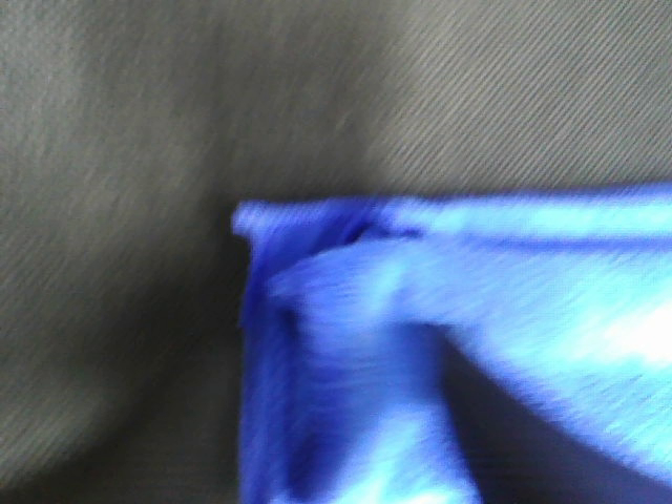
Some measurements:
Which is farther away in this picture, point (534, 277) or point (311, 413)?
point (534, 277)
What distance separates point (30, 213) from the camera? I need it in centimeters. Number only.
12.1
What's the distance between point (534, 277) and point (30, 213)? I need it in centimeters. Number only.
12.3
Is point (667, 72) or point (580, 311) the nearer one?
point (580, 311)
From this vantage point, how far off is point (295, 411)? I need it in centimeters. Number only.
11.5
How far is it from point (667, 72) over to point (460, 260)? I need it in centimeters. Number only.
9.1
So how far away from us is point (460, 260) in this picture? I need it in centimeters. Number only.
12.9
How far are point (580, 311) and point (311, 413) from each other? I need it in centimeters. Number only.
7.5
